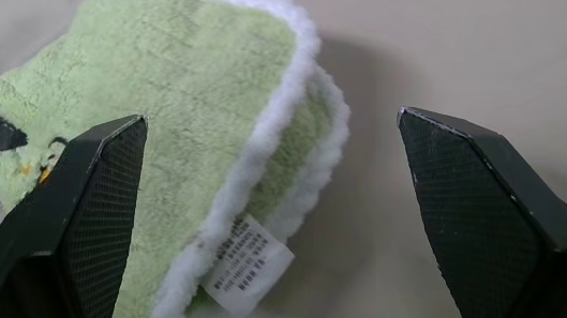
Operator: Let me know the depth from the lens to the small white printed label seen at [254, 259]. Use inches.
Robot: 4.7 inches
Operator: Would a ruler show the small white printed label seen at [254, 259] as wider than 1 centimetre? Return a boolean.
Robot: true
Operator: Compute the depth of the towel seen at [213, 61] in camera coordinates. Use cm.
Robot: 15.3 centimetres
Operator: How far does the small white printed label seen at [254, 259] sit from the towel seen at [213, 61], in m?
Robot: 0.069 metres
